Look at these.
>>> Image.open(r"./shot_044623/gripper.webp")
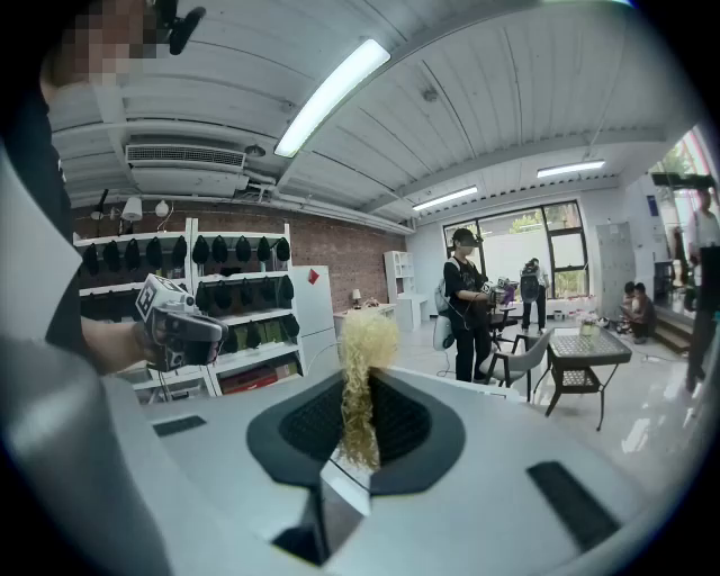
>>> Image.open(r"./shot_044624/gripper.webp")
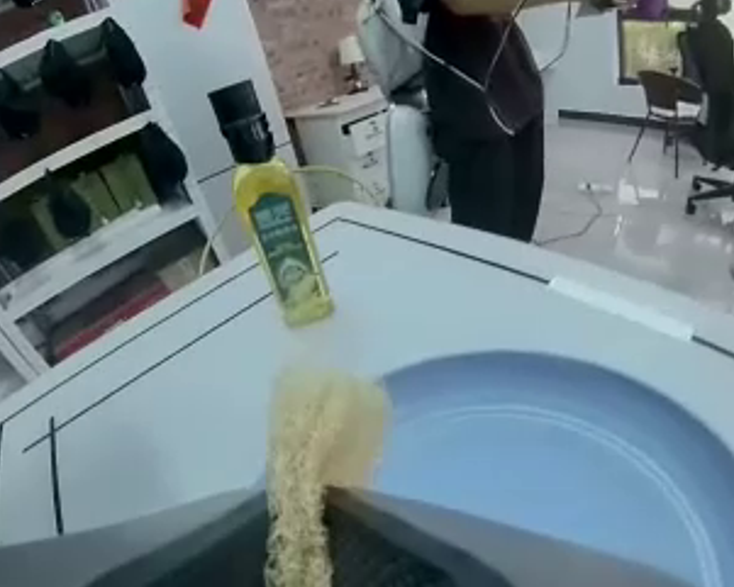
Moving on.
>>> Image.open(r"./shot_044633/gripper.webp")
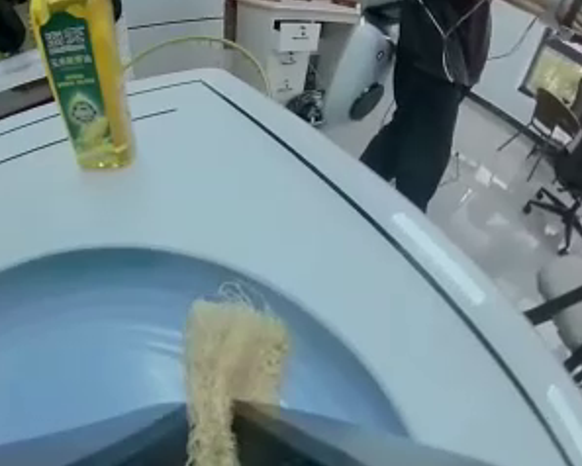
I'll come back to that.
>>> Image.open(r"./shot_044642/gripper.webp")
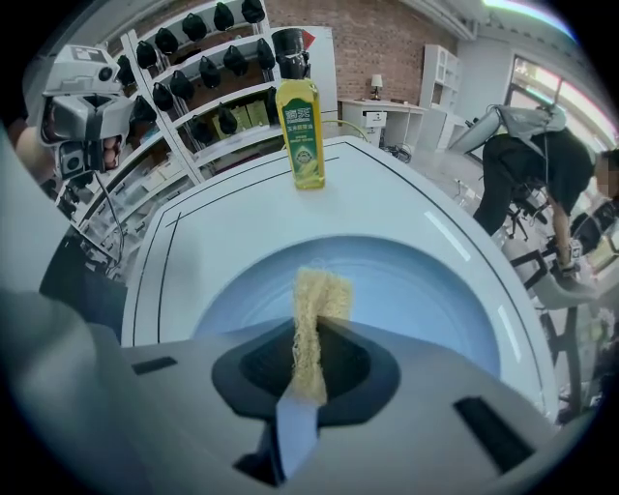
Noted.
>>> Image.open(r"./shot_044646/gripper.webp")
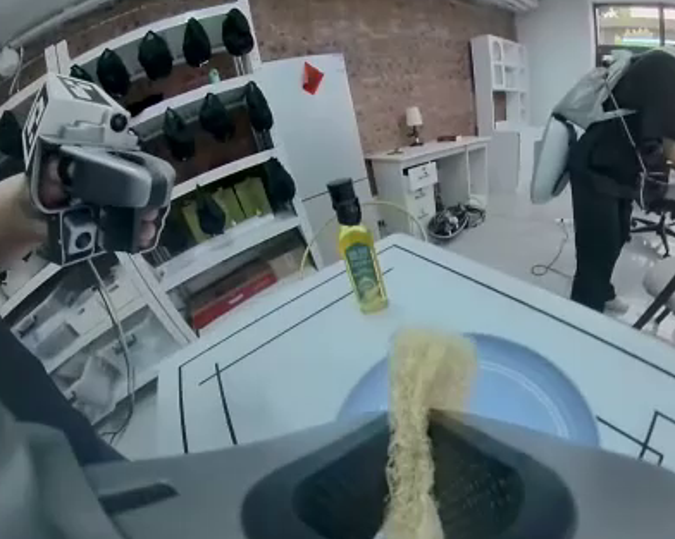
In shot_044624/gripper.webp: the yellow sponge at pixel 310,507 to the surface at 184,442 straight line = 0.7 feet
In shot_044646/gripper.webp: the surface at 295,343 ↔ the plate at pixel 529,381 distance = 1.1 feet
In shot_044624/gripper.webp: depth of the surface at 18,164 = 4.1 feet
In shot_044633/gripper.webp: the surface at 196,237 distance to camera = 0.6 feet
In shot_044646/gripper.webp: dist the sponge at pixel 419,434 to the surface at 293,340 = 1.2 feet
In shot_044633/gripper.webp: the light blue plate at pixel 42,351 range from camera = 0.3 feet
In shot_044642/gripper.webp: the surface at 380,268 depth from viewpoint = 0.4 feet
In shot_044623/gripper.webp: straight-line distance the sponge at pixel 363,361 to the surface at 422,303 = 14.7 feet
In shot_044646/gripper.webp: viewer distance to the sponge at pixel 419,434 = 0.3 feet
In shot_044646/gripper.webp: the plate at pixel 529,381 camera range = 0.7 feet
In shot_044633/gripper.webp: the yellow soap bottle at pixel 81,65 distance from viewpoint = 0.5 feet
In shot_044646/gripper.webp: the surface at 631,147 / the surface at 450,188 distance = 6.7 feet
